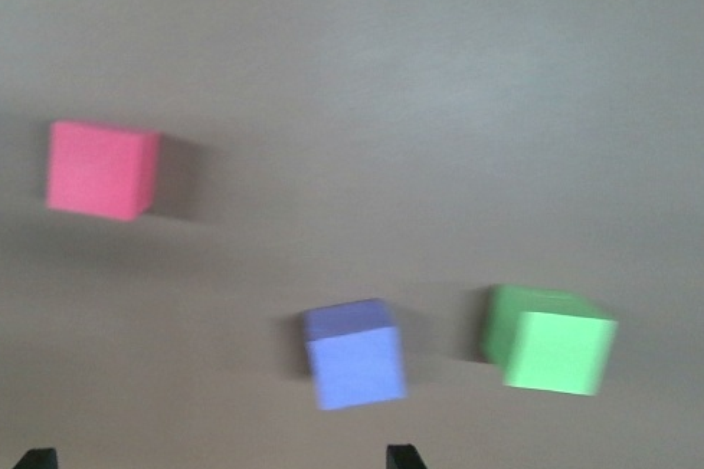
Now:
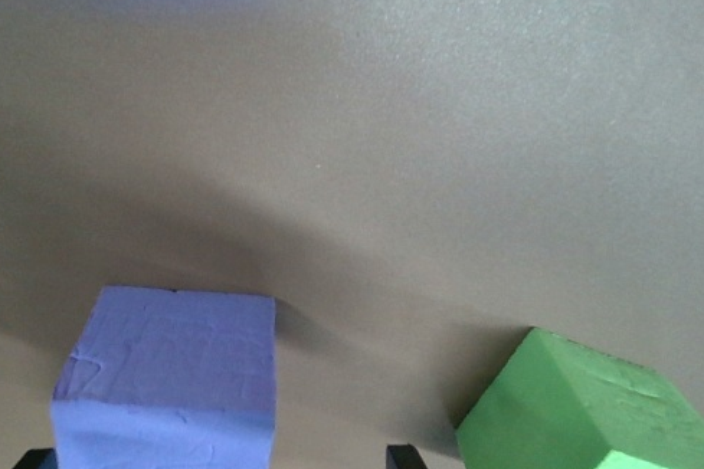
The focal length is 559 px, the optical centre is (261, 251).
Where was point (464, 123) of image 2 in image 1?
[434, 207]
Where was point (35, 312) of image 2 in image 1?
[277, 332]
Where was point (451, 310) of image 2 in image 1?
[458, 285]
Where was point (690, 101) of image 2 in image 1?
[517, 177]
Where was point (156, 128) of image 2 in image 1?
[317, 239]
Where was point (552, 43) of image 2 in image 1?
[456, 171]
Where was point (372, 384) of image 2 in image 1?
[435, 331]
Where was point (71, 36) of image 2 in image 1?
[282, 214]
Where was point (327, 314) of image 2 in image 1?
[404, 300]
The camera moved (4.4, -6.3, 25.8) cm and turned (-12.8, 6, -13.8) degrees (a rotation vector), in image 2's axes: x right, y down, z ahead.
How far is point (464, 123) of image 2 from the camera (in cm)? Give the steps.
Match in image 1: (434, 207)
Lens distortion: small
Corrected for the turn = (434, 207) rotated by (12.8, -6, 13.8) degrees = (397, 118)
Disparity in x = 397 - 464 = -67 px
Pixels from centre = 397 - 261 = 136 px
Depth = (focal length * move right - pixels from centre * move ahead) / disparity = (559 * 4.4 - 136 * 25.8) / (-67) = (2459.6 - 3508.8) / (-67) = -1049.2 / (-67) = 15.7 cm
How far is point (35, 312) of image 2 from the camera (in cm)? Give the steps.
Match in image 1: (277, 332)
Lens distortion: small
Corrected for the turn = (277, 332) rotated by (12.8, -6, 13.8) degrees = (214, 202)
Disparity in x = 214 - 35 = 179 px
Pixels from centre = 214 - 261 = -47 px
Depth = (focal length * move right - pixels from centre * move ahead) / disparity = (559 * 4.4 - (-47) * 25.8) / 179 = (2459.6 - (-1212.6)) / 179 = 3672.2 / 179 = 20.5 cm
